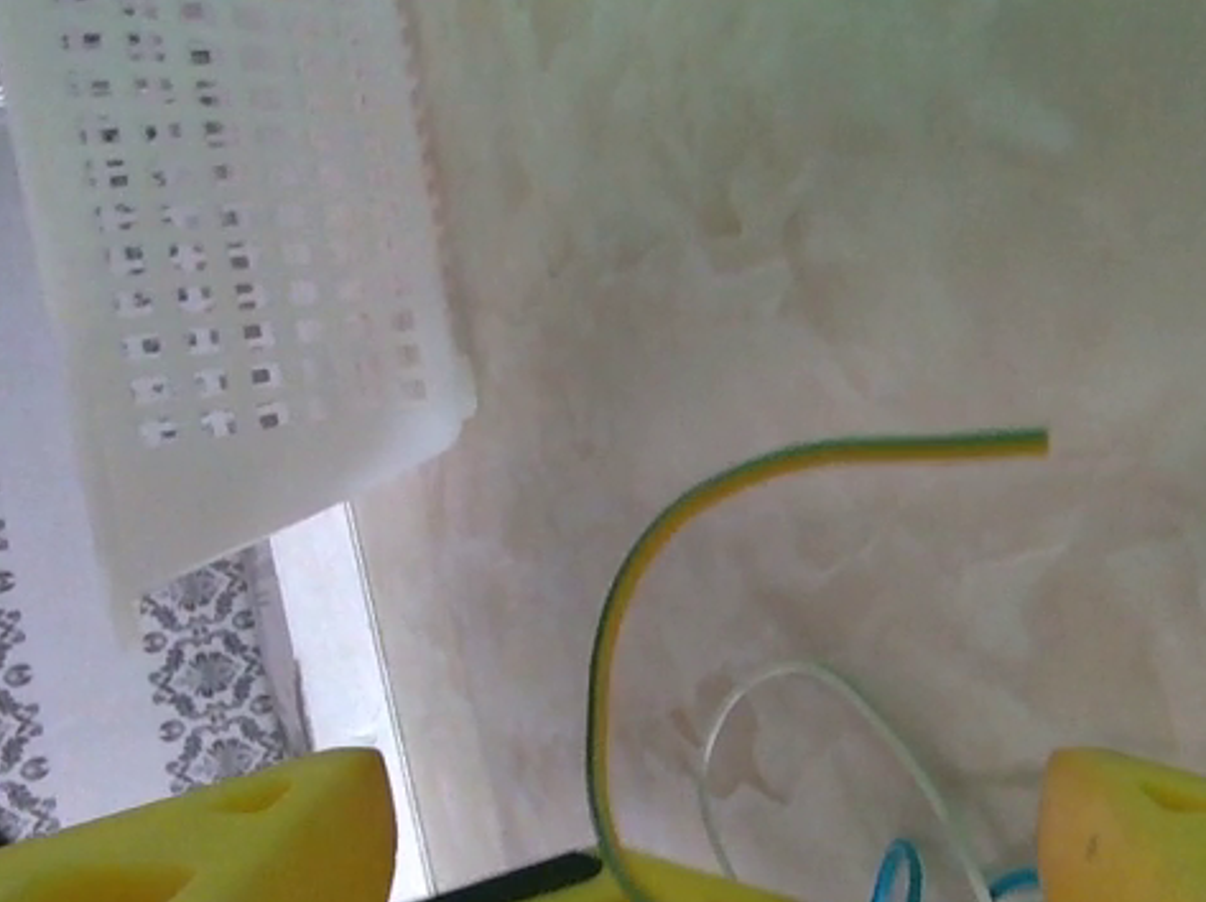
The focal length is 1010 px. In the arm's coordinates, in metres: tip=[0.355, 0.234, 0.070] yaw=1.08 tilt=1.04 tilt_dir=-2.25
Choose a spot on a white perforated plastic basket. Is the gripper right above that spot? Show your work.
White perforated plastic basket: pixel (228, 179)
Spot straight below the gripper: (1125, 639)
Error right in the image ≈ -0.222 m
Error up in the image ≈ 0.048 m
Image right, in the arm's axes = (cos(yaw), sin(yaw)) = (cos(1.08), sin(1.08)) = (0.471, 0.882)
Image up, in the arm's axes = (-sin(yaw), cos(yaw)) = (-0.882, 0.471)
Move = error right × image right + error up × image up = -0.222 × (0.471, 0.882) + 0.048 × (-0.882, 0.471) = (-0.147, -0.173) m
Target = tip + move = (0.355, 0.234) + (-0.147, -0.173) = (0.208, 0.061) m
Distance to move = √((-0.147)² + (-0.173)²) = 0.227 m
Lined up (within 0.02 m)? 0.227 ≥ 0.02, so no
